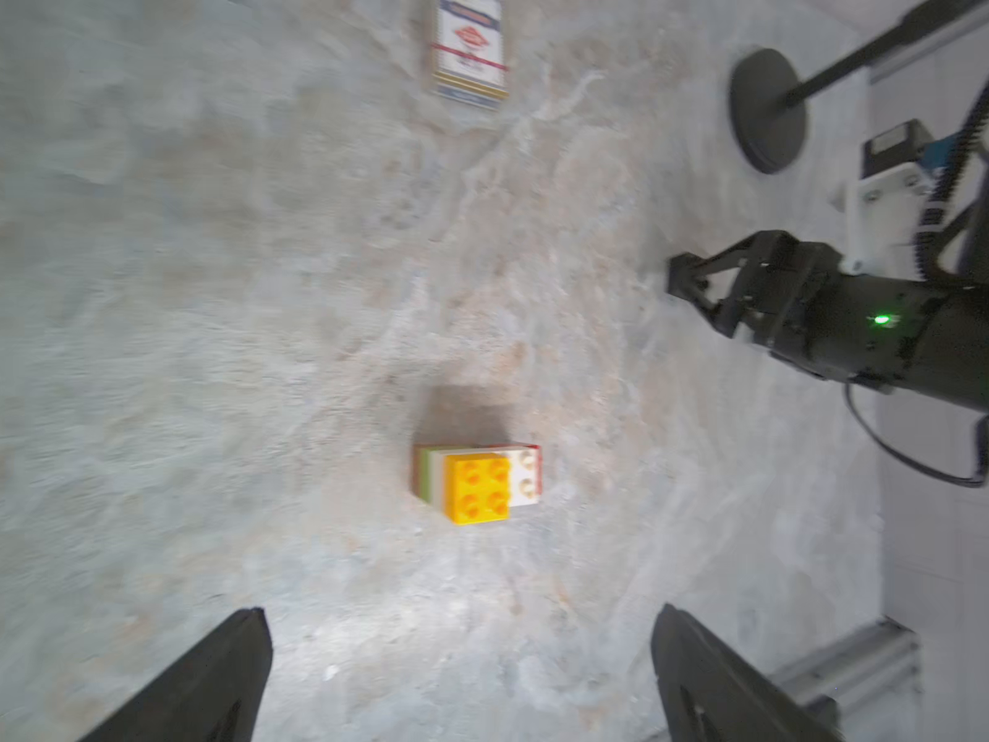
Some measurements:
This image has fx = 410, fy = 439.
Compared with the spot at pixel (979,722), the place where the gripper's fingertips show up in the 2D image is higher.
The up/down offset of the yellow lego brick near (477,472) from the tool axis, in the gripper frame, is 6 centimetres down.
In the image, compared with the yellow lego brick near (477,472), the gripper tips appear lower.
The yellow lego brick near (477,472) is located 14 centimetres from the end effector's fingertips.
